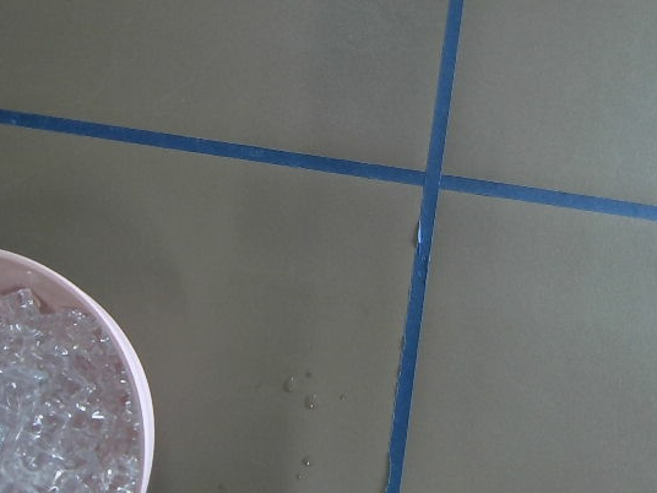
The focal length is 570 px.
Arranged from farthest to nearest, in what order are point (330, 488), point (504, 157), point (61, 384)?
1. point (504, 157)
2. point (330, 488)
3. point (61, 384)

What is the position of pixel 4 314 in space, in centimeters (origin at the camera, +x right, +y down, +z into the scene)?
(-18.9, 4.0, 33.1)

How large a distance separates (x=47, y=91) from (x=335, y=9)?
20.8 cm

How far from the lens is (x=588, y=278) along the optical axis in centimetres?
37.5

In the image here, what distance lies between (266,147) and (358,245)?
92 millimetres

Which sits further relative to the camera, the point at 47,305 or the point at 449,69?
the point at 449,69

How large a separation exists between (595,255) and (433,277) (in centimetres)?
10.9

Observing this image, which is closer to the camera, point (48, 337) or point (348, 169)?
point (48, 337)

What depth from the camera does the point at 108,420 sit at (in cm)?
32.6

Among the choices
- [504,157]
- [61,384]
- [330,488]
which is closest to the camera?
[61,384]

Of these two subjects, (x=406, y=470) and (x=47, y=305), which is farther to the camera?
(x=406, y=470)

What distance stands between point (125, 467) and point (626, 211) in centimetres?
35.1

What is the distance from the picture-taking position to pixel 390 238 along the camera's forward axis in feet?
1.240

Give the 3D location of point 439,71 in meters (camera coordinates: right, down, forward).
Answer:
(0.077, -0.122, 0.391)

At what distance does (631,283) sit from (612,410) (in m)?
0.083

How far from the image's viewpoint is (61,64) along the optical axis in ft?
1.286

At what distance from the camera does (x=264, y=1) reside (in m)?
0.397

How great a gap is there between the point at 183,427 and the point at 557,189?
0.956 feet

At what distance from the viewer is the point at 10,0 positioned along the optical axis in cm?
39.8

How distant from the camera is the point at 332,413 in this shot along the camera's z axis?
365mm

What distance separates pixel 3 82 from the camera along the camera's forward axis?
39.1 cm

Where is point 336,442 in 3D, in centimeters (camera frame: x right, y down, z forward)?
(0.5, 12.4, 36.3)

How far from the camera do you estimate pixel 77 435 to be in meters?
0.318
